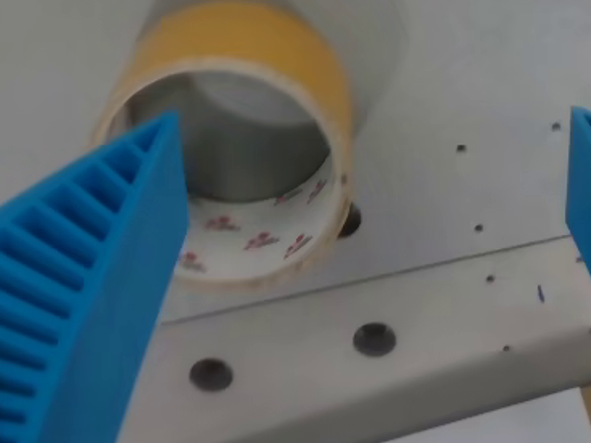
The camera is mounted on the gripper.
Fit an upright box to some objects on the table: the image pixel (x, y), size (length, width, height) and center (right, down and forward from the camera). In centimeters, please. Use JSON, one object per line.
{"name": "yellow tape roll", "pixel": [264, 240], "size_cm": [8.6, 7.5, 5.2], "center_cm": [-1.7, -3.0, 33.3]}

